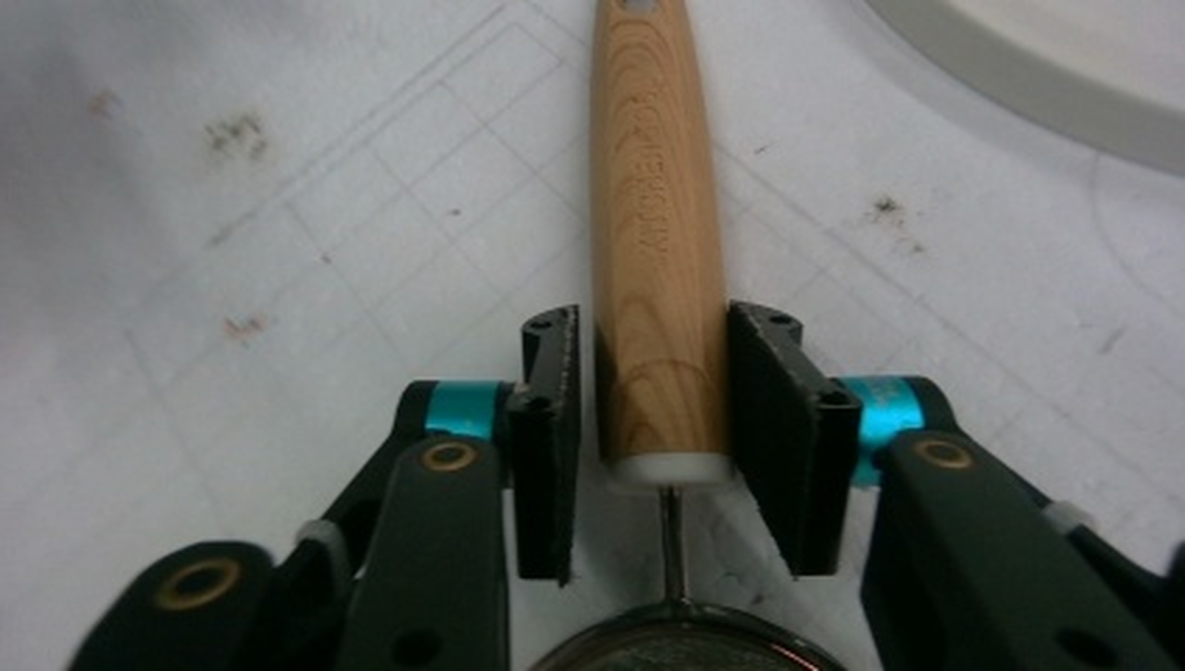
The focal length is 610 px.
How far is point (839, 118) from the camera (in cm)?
12.4
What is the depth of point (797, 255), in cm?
11.6
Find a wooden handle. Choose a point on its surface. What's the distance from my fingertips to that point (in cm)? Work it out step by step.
Where the fingertips would meet: at (640, 370), depth: about 11.2 cm
Wooden handle: at (655, 230), depth: about 10.4 cm
Ahead = object depth - fingertip depth = 10.4 - 11.2 = -0.8 cm
Right of the fingertips: about 0.2 cm
Down from the fingertips: about -2.4 cm
Distance = sqrt(ahead^2 + right^2 + down^2) = sqrt((-0.8)^2 + 0.2^2 + (-2.4)^2) = 2.5 cm
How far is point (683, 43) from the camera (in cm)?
12.3
